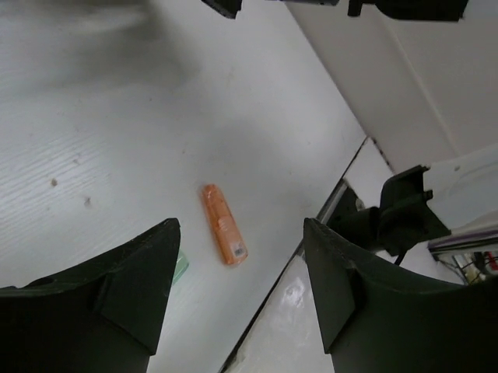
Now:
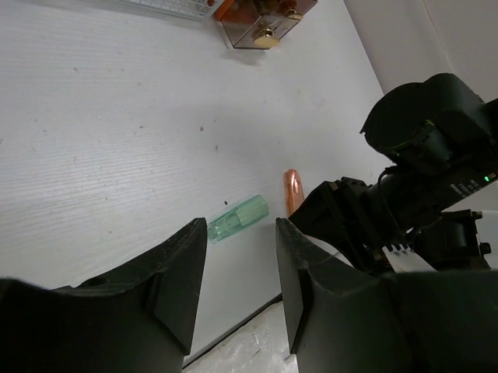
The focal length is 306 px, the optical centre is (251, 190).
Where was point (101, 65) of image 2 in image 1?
out of view
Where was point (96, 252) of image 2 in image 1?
out of view
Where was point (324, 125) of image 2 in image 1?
[240, 104]
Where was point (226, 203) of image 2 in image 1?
hidden
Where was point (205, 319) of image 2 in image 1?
out of view
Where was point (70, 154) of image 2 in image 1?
out of view
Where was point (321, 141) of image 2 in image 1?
[241, 127]
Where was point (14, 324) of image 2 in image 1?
on the gripper
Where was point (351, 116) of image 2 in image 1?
[271, 79]
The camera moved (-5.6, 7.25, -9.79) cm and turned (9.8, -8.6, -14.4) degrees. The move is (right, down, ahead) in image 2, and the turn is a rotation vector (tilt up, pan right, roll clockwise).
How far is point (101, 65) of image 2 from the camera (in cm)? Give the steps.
In image 1: out of view, so can't triangulate
Depth by eye: about 29.0 cm
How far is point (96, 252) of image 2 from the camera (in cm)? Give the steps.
In image 1: out of view, so can't triangulate
Depth by eye: about 24.1 cm
